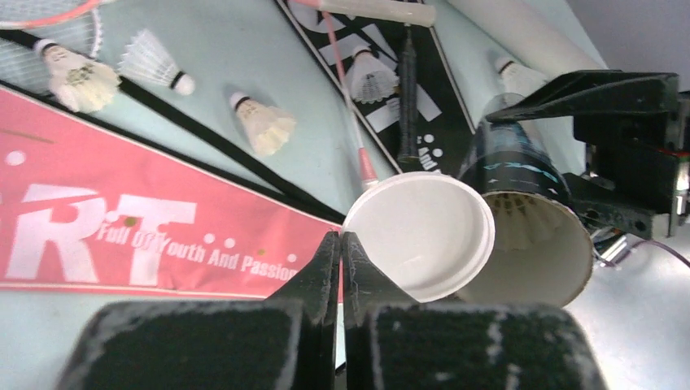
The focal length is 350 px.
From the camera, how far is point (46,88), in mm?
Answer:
Around 401 mm.
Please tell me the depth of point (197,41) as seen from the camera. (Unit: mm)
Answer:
Around 464 mm.
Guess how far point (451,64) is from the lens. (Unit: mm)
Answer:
Around 558 mm.
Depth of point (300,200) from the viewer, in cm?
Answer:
Around 46.2 cm.
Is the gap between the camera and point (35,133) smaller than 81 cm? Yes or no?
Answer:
Yes.
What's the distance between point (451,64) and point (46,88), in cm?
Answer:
Around 54.6 cm.
